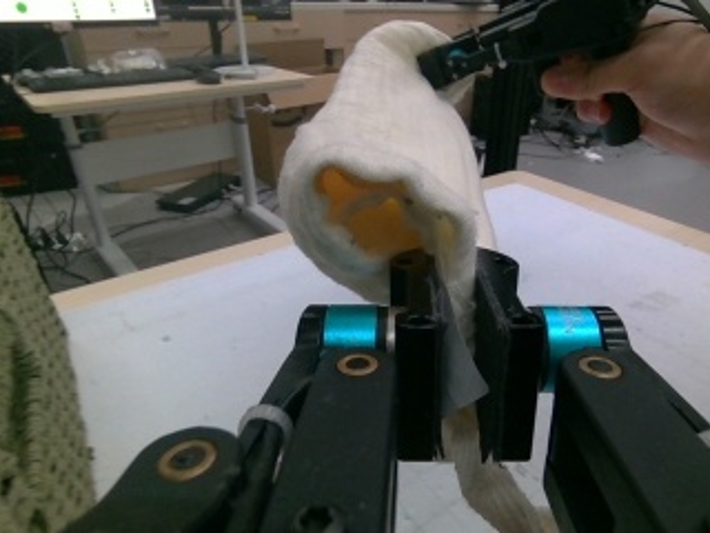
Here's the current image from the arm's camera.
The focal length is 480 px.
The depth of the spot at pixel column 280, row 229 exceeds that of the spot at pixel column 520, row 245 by one hundred forty-two centimetres.
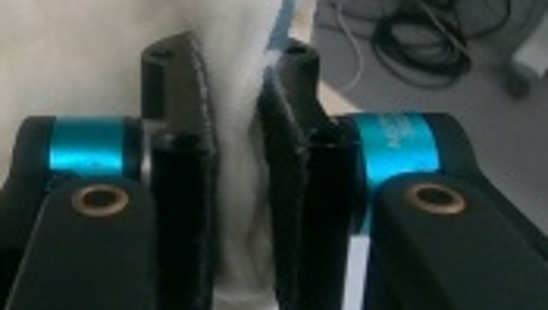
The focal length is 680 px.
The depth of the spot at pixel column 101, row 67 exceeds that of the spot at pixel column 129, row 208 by six centimetres.
